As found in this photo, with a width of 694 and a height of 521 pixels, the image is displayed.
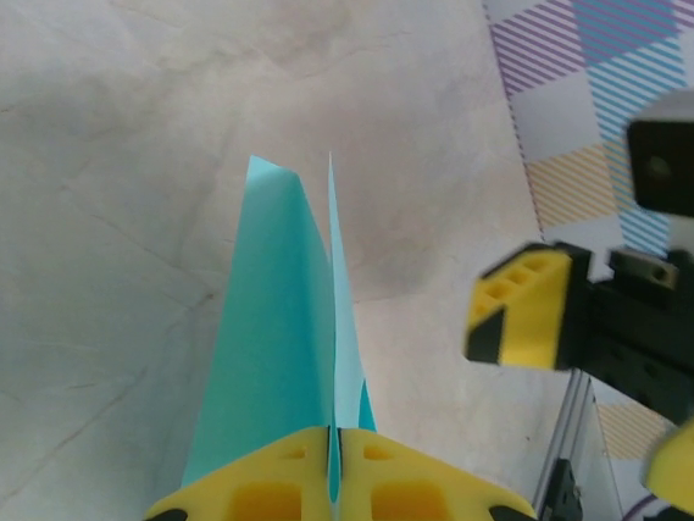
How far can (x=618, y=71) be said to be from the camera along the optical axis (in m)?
0.554

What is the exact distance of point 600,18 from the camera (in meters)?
0.549

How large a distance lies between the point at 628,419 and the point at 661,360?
1.810 ft

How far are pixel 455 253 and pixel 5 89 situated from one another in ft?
0.946

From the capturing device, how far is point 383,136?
292 millimetres

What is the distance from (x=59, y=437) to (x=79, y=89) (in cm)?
10.0

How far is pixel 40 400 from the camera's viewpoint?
118 mm

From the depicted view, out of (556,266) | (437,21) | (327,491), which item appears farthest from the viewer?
(437,21)

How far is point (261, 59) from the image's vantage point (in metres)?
0.212

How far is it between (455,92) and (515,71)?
0.811 feet

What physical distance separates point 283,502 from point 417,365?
218mm

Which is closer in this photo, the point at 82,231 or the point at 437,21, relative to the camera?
the point at 82,231

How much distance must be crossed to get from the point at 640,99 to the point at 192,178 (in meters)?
0.565

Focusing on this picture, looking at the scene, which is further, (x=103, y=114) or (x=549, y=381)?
(x=549, y=381)

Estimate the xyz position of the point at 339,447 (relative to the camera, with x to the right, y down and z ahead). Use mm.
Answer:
(-1, 31, 79)

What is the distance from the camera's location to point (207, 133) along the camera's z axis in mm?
180

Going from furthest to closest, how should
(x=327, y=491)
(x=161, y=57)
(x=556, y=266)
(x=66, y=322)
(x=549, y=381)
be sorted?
(x=549, y=381), (x=556, y=266), (x=161, y=57), (x=66, y=322), (x=327, y=491)

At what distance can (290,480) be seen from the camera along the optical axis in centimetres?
6.9

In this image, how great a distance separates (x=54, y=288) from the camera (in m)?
0.126

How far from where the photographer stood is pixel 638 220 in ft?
1.925

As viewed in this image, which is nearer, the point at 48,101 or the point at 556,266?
the point at 48,101

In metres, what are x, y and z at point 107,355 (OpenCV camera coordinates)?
(-0.069, 0.027, 0.135)

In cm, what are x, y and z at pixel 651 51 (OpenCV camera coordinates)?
(33.3, -22.7, 53.5)
